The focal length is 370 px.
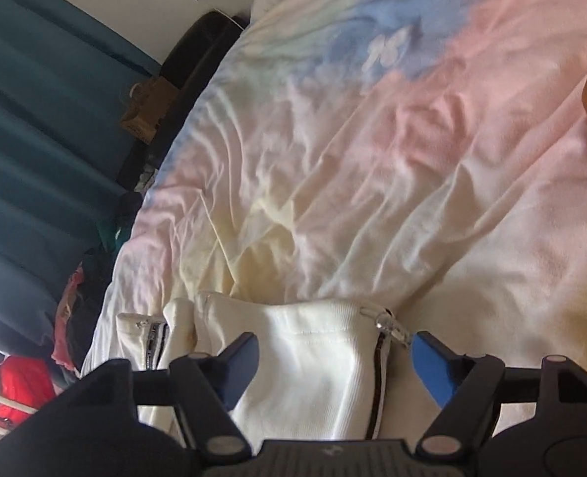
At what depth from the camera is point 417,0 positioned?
0.325 meters

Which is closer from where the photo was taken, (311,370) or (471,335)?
(471,335)

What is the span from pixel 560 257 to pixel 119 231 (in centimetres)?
123.7

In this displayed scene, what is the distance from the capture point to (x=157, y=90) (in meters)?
1.431

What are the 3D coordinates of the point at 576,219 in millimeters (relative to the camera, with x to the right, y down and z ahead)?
(128, -10, 132)

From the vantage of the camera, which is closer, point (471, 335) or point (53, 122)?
point (471, 335)

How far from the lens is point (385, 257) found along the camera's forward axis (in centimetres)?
22.6

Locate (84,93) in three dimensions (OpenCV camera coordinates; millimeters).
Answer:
(-1031, -701, 1485)

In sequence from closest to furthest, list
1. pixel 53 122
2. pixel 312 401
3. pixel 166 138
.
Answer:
pixel 312 401
pixel 166 138
pixel 53 122

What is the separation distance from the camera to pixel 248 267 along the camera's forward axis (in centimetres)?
34.7

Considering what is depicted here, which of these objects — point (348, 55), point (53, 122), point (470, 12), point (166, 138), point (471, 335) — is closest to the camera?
point (471, 335)

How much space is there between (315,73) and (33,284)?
1525 mm

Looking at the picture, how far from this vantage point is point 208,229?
45.7cm

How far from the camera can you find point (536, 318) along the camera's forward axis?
13.3cm

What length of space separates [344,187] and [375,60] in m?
0.156

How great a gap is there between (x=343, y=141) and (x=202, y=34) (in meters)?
1.337

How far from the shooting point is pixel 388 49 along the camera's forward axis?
0.330 meters

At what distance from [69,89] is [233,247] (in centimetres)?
163.5

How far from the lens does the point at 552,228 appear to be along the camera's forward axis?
0.466 feet

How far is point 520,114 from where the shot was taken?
0.589ft

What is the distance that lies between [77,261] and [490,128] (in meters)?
1.707

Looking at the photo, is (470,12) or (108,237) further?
(108,237)

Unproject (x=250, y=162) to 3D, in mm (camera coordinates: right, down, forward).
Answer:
(-54, -94, 448)
